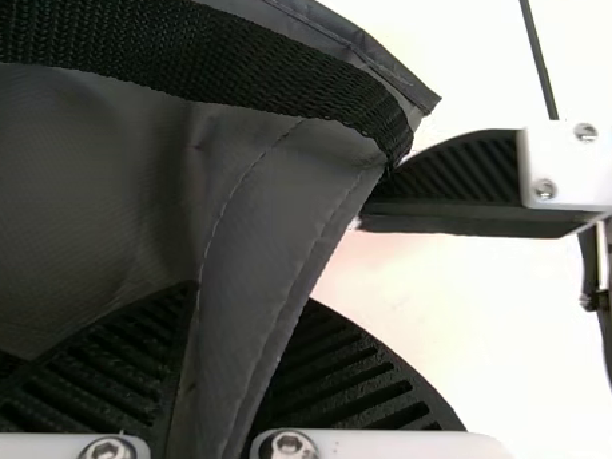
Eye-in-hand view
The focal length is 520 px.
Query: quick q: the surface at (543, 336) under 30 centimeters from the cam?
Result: no
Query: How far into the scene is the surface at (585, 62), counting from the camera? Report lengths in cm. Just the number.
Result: 61
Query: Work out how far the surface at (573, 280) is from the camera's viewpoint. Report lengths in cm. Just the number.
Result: 53
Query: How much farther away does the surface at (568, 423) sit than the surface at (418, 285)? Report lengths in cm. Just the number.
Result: 8
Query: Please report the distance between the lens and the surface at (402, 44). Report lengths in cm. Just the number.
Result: 45
